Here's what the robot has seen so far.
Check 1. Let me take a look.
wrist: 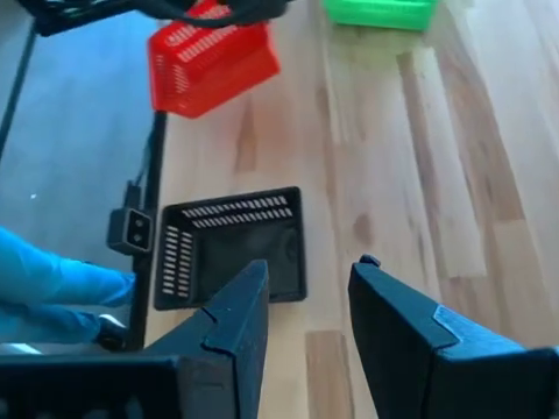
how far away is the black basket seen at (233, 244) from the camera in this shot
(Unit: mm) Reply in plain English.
Close to 430 millimeters.
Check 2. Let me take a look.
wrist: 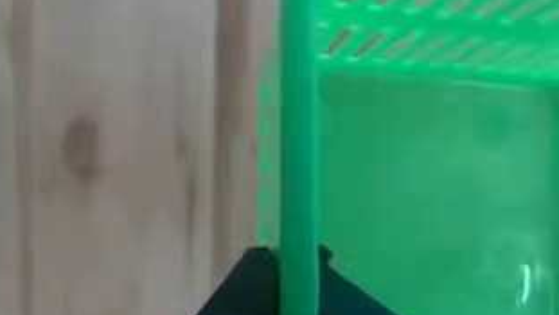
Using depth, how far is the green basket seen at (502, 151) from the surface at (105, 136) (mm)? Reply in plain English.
About 178 millimeters apart.
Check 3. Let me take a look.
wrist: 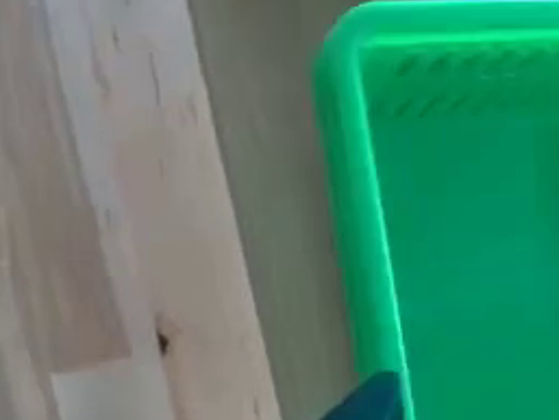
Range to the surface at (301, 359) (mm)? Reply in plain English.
341 millimeters.
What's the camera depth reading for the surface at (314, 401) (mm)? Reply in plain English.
340 millimeters, roughly.
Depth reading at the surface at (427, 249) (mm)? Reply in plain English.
341 millimeters.
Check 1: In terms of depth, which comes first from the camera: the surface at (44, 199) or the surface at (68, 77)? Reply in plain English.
That's the surface at (44, 199).
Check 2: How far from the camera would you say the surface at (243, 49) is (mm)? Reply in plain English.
The depth is 286 millimeters.
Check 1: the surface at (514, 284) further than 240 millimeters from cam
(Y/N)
Y
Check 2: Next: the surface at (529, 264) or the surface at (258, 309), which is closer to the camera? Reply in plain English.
The surface at (258, 309), it seems.
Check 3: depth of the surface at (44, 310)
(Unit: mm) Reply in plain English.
It's roughly 323 millimeters from the lens.
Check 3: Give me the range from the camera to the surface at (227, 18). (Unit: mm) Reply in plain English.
Estimated at 349 millimeters.
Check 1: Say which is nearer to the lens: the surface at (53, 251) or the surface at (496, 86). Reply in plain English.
Closer: the surface at (496, 86)
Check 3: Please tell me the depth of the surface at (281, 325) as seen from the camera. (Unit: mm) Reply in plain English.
About 341 millimeters.
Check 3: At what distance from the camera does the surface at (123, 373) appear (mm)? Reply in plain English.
326 millimeters from the camera.
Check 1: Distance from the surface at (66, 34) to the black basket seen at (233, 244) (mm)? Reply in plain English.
Roughly 2307 millimeters in a straight line.
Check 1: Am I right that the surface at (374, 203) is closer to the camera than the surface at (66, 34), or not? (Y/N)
Y
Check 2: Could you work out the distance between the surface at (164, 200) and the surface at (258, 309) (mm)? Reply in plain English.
About 213 millimeters, straight-line.
